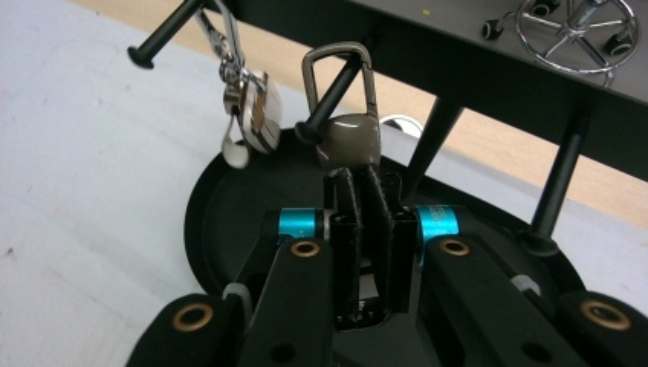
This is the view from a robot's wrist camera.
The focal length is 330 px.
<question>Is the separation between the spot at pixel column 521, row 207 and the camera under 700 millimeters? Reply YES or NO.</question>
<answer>YES.</answer>
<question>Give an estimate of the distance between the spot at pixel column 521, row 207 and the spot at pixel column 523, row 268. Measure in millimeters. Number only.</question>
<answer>50</answer>
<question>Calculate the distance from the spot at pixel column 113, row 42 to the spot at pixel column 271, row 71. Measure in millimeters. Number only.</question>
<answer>177</answer>
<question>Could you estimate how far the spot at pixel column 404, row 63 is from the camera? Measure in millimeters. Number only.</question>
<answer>110</answer>
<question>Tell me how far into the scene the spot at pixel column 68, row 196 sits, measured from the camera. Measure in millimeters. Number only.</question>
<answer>300</answer>
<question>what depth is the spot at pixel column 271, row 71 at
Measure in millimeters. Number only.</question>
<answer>349</answer>
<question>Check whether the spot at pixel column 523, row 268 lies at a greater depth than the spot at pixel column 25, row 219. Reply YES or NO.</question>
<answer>NO.</answer>
